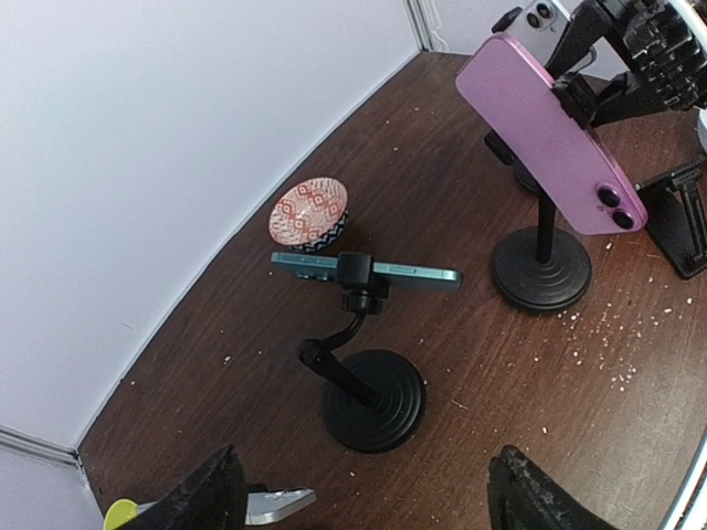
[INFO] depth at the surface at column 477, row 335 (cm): 37.7
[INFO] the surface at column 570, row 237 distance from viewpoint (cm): 37.4
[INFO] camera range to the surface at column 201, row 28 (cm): 44.2
